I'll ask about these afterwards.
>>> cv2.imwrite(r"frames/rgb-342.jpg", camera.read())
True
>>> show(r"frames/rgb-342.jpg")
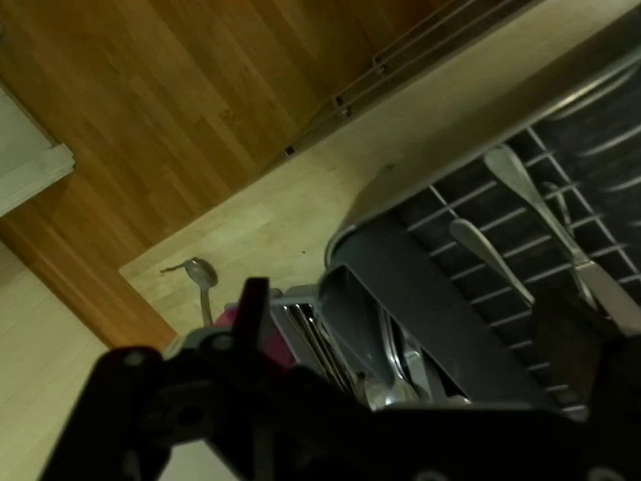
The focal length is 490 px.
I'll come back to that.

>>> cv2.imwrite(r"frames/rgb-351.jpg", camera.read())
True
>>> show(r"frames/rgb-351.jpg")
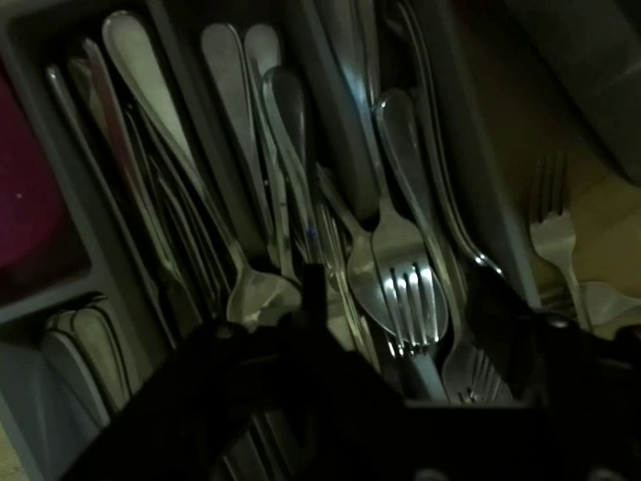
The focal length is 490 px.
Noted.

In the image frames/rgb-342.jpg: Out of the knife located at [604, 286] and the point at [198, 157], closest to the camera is the knife located at [604, 286].
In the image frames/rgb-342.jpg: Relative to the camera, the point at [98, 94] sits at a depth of 1.79 meters.
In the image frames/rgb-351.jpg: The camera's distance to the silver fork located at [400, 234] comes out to 0.25 meters.
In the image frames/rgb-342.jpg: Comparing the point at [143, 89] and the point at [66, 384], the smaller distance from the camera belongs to the point at [143, 89].
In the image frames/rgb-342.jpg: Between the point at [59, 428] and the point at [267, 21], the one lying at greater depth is the point at [59, 428].
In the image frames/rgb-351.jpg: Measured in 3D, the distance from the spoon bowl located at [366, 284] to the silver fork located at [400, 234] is 0.03 meters.
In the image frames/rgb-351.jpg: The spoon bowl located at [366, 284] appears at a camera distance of 0.24 meters.
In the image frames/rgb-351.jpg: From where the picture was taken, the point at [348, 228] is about 0.25 meters away.
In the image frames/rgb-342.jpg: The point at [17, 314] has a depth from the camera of 2.48 meters.
